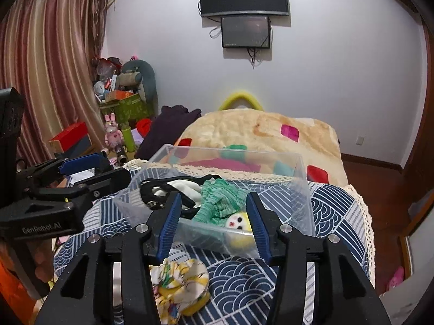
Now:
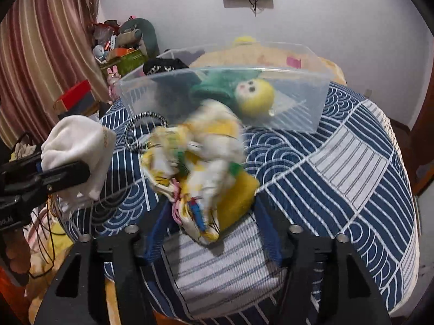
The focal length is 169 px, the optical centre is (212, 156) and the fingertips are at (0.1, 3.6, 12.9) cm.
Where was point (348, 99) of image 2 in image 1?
[331, 217]
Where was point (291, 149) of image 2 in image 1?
[266, 279]
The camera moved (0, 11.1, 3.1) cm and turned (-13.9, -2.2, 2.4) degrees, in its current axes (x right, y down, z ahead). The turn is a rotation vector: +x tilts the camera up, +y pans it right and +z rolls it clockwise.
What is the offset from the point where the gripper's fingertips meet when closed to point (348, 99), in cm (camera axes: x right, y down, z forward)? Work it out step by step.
Match in image 1: (331, 217)
Lens distortion: too large to triangulate
Depth ≈ 16.6 cm
Right of the camera ≈ 18.9 cm
Down from the camera ≈ -7.9 cm
Offset = (right, down, depth) − fingertips = (18.9, -7.9, 16.6) − (0.1, 3.6, 12.9) = (18.8, -11.5, 3.7) cm
Between the fingers? no
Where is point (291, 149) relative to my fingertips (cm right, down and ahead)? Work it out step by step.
Match in image 1: (266, 279)
Lens distortion: too large to triangulate
Depth ≈ 15.2 cm
Right of the camera ≈ 7.8 cm
Down from the camera ≈ -0.7 cm
Offset = (right, down, depth) − fingertips = (7.8, -0.7, 15.2) − (0.1, 3.6, 12.9) = (7.7, -4.3, 2.3) cm
Between the fingers? no
